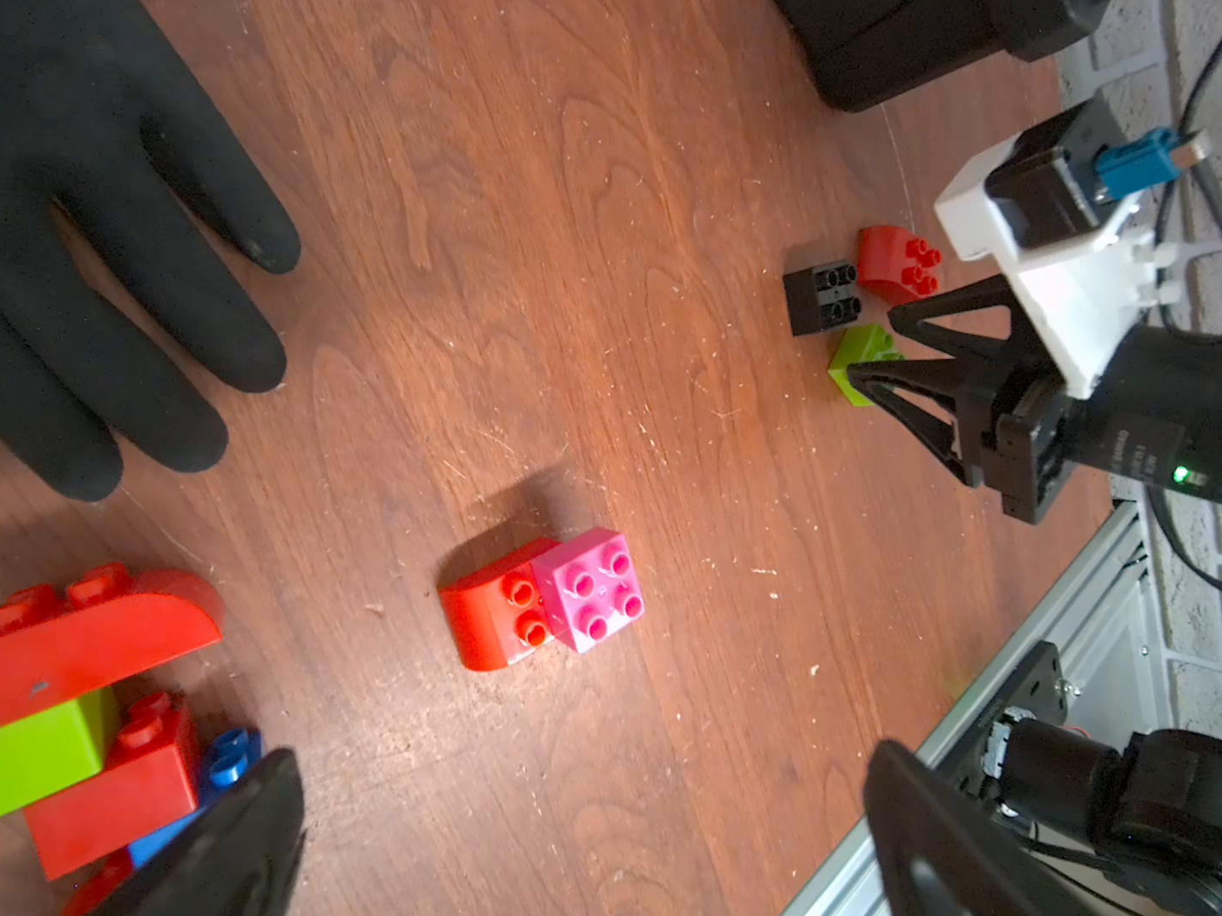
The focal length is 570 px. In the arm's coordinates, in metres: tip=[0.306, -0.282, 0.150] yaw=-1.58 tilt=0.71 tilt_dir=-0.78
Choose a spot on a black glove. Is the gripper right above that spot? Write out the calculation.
Black glove: pixel (6, 179)
Spot straight below the gripper: (403, 586)
Gap right in the image ≈ -0.100 m
Gap up in the image ≈ 0.111 m
Image right, in the arm's axes = (cos(yaw), sin(yaw)) = (cos(-1.58), sin(-1.58)) = (-0.009, -1.000)
Image up, in the arm's axes = (-sin(yaw), cos(yaw)) = (1.000, -0.009)
Move = gap right × image right + gap up × image up = -0.100 × (-0.009, -1.000) + 0.111 × (1.000, -0.009) = (0.112, 0.099) m
New position = tip + move = (0.306, -0.282) + (0.112, 0.099) = (0.418, -0.183) m
Length of the move = √(0.112² + 0.099²) = 0.149 m
Lined up (within 0.02 m)? 0.149 ≥ 0.02, so no
